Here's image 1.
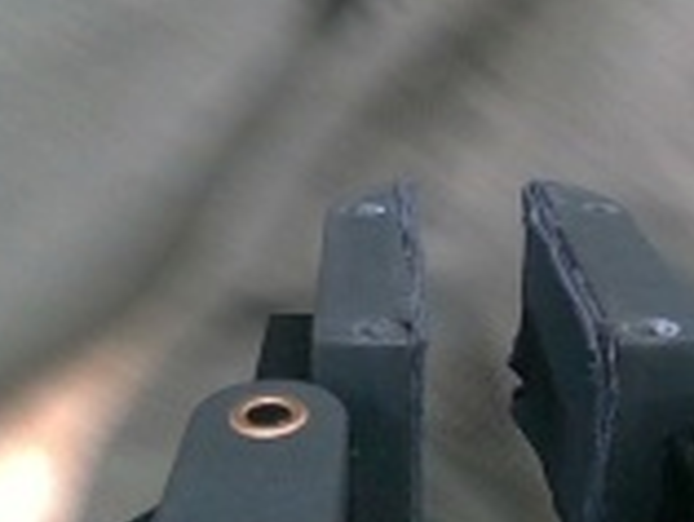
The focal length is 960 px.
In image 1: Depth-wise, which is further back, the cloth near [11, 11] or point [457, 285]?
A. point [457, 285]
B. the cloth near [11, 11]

B.

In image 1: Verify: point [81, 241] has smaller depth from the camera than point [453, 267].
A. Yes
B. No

B.

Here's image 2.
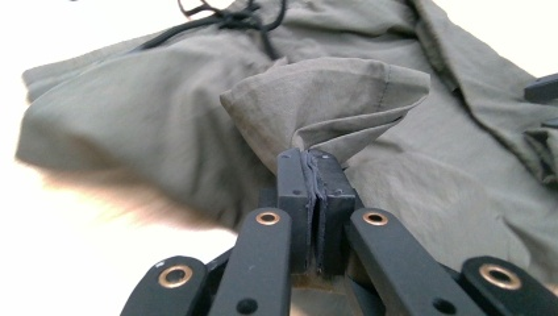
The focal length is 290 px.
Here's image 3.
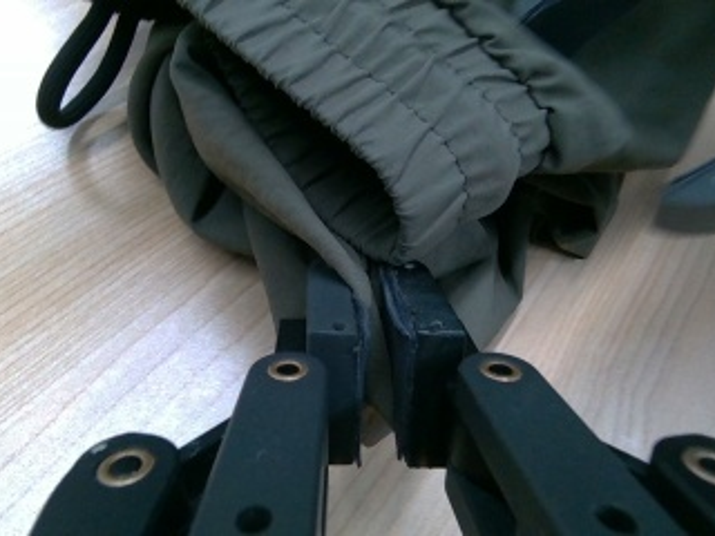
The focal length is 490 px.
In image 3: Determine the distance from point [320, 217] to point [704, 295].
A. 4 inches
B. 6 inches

B.

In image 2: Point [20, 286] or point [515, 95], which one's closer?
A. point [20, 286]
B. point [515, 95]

A.

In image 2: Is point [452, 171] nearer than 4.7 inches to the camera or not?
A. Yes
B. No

B.

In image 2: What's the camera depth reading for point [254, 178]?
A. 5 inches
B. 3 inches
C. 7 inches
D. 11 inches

C.

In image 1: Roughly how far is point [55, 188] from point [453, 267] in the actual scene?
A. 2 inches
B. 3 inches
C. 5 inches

B.

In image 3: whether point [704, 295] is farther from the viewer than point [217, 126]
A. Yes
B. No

A.

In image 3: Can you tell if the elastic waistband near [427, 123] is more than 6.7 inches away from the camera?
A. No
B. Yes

A.

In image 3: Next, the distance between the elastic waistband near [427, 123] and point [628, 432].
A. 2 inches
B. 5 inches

B.

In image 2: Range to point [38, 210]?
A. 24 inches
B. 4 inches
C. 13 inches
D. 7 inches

D.

